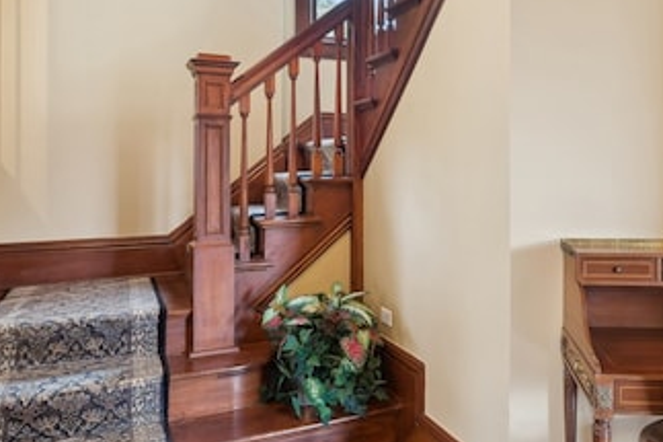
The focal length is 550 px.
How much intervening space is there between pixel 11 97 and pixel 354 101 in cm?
190

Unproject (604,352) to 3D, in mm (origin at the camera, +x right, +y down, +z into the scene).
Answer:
(816, 391, 1541)

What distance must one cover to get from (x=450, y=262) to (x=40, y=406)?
1661 millimetres

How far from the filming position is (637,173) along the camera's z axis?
65.9 inches

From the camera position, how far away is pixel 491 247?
1.87 m

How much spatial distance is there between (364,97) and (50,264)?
2013 mm

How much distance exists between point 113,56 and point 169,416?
2110 millimetres

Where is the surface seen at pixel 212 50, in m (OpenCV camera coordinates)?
(-0.74, -1.13, 3.71)

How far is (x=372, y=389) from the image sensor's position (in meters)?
2.62

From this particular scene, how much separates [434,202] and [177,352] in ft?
4.52

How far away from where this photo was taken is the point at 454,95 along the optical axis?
206cm

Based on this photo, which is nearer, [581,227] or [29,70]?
[581,227]

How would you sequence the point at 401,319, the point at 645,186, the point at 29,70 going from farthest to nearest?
the point at 29,70, the point at 401,319, the point at 645,186

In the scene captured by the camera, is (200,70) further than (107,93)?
No

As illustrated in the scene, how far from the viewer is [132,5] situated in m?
3.52

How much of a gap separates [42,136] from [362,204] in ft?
6.16

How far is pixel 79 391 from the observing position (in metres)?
2.51

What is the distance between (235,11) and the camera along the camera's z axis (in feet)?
12.3

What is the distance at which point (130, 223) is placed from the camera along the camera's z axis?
3.65m

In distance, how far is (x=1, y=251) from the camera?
3.48 m

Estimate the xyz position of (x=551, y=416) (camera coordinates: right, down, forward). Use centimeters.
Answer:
(76, 66, 183)

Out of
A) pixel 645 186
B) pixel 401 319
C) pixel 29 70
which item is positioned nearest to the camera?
pixel 645 186

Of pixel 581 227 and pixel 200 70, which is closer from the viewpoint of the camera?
pixel 581 227
